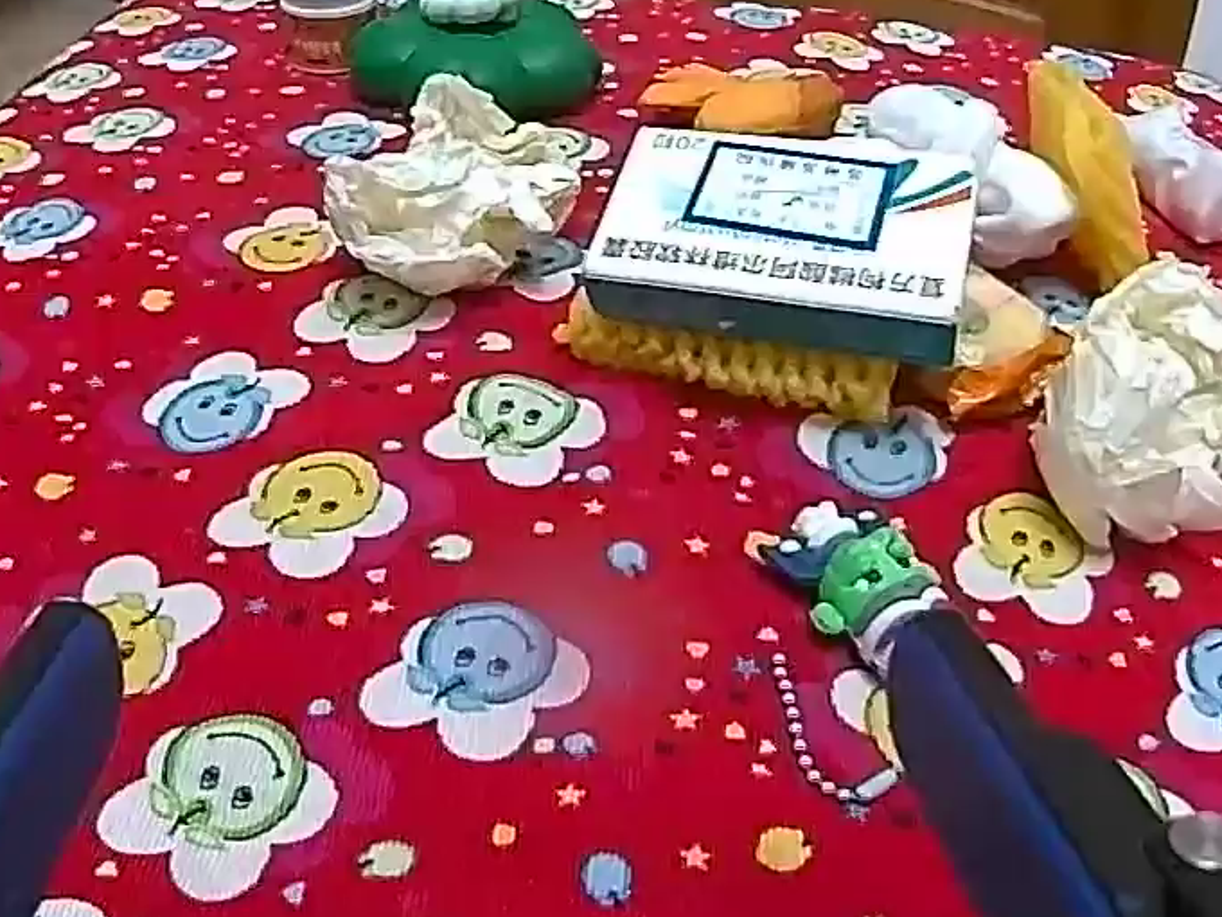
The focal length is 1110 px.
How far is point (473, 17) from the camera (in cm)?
40.3
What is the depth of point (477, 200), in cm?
28.8
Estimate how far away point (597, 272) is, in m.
0.259
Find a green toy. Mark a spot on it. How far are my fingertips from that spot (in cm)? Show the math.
Where the fingertips would meet: pixel (509, 606), depth ≈ 13.1 cm
Green toy: pixel (527, 49), depth ≈ 40.3 cm
Ahead = object depth - fingertip depth = 40.3 - 13.1 = 27.2 cm
Right of the fingertips ≈ 0.6 cm
Down from the fingertips ≈ -13.4 cm
Distance = √(ahead² + right² + down²) = √(27.2² + 0.6² + (-13.4)²) = 30.3 cm
